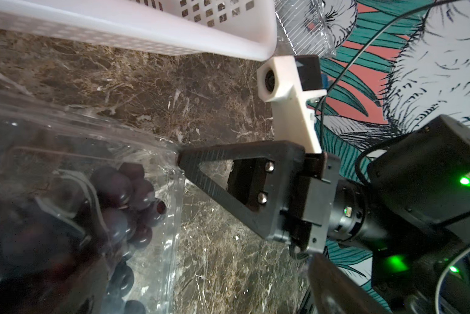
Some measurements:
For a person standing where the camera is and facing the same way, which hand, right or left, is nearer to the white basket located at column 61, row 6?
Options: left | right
left
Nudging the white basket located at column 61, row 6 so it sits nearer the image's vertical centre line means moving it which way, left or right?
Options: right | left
right
